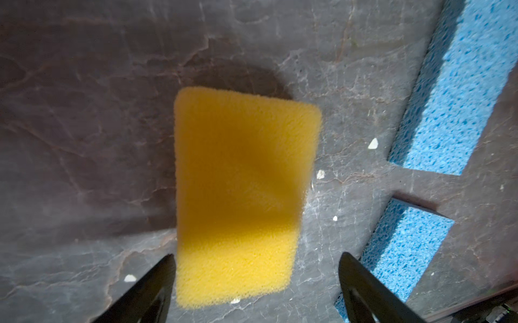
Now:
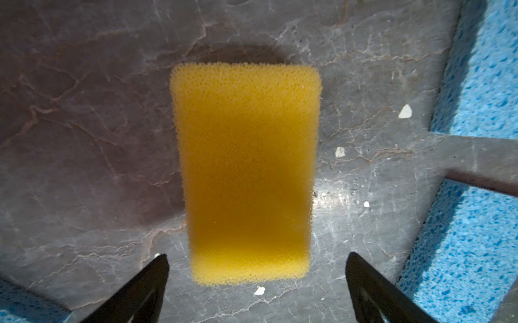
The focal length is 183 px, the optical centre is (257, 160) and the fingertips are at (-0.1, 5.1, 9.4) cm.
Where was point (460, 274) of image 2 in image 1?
[393, 270]
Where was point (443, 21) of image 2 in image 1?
[408, 74]
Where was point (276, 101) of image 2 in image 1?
[282, 135]
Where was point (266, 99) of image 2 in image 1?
[272, 132]
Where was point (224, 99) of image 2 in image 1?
[232, 128]
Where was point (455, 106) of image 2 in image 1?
[409, 146]
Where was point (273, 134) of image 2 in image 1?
[275, 165]
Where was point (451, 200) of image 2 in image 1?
[395, 216]
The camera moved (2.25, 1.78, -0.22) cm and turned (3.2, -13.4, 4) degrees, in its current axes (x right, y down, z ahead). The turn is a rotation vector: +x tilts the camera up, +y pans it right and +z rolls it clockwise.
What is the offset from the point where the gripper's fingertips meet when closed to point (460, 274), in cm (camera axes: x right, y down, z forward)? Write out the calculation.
Match in image 1: (393, 270)
Lens distortion: small
With the camera's turn undone = (393, 270) rotated by (-3.2, 13.4, -4) degrees = (495, 302)
Disparity in x = 495 - 460 = 35 px
Pixels from centre = 495 - 257 = 238 px
Depth = (focal length * move right - pixels from centre * move ahead) / disparity = (183 * 2.25 - 238 * (-0.22)) / 35 = (411.75 - (-52.36)) / 35 = 464.11 / 35 = 13.3 cm
Right of the camera ≈ 14.9 cm
Down from the camera ≈ 7.8 cm
Offset = (right, down, depth) - fingertips = (14.9, 7.8, 13.3) - (-0.1, 5.1, 9.4) = (15.0, 2.7, 3.9) cm
If I closed now, would that point be between the fingertips? no
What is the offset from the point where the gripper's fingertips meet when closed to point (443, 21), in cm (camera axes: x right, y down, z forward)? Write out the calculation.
Match in image 1: (408, 74)
Lens distortion: small
With the camera's turn undone = (408, 74) rotated by (-3.2, 13.4, -4) degrees = (484, 51)
Disparity in x = 484 - 443 = 41 px
Pixels from centre = 484 - 257 = 227 px
Depth = (focal length * move right - pixels from centre * move ahead) / disparity = (183 * 2.25 - 227 * (-0.22)) / 41 = (411.75 - (-49.94)) / 41 = 461.69 / 41 = 11.3 cm
Right of the camera ≈ 11.6 cm
Down from the camera ≈ -8.1 cm
Offset = (right, down, depth) - fingertips = (11.6, -8.1, 11.3) - (-0.1, 5.1, 9.4) = (11.7, -13.2, 1.9) cm
If I closed now, would that point be between the fingertips? no
